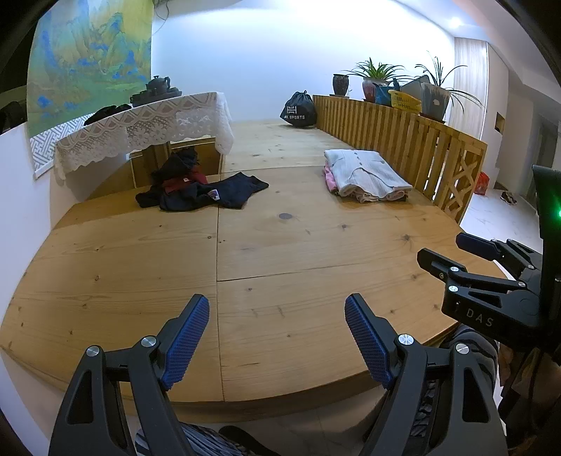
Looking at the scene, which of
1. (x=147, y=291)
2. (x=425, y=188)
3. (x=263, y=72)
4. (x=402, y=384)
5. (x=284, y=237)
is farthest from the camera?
(x=263, y=72)

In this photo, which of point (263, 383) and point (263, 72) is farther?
point (263, 72)

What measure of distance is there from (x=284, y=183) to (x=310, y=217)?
19.5 cm

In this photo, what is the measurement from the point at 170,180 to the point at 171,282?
0.34m

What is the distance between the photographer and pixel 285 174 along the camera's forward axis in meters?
0.70

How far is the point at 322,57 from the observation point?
145.4 centimetres

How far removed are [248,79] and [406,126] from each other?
60.13 inches

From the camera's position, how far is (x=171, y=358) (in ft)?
0.22

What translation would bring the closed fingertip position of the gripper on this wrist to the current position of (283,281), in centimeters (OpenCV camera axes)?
(1.0, 3.8, 21.6)

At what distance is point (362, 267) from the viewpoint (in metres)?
0.37

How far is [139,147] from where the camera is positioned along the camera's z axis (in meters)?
0.56

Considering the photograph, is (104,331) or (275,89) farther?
(275,89)

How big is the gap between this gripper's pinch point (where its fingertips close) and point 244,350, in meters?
0.17

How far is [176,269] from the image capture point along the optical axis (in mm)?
358

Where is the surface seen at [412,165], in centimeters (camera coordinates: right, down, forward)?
(51.3, -27.3, 66.5)

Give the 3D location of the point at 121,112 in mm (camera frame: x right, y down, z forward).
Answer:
(-515, -411, 476)

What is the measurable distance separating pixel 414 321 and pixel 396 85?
90.5 cm

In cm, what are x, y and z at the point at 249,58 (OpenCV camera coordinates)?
(-24.5, -158.1, 140.0)

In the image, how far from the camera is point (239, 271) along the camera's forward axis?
36.2cm

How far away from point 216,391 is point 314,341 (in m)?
0.14

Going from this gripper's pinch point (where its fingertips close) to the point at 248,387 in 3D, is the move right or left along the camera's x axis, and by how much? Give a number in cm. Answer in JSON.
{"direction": "left", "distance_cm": 3.5}

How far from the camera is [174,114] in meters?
0.54

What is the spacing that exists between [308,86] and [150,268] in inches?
79.49

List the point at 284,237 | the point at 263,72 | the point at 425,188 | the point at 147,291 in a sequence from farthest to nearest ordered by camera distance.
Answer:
the point at 263,72 → the point at 425,188 → the point at 284,237 → the point at 147,291

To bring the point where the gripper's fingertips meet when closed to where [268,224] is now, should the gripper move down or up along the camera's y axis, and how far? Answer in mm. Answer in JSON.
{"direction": "up", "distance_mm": 61}

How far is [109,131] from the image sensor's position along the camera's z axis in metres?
0.49

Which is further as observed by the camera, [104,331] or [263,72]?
[263,72]
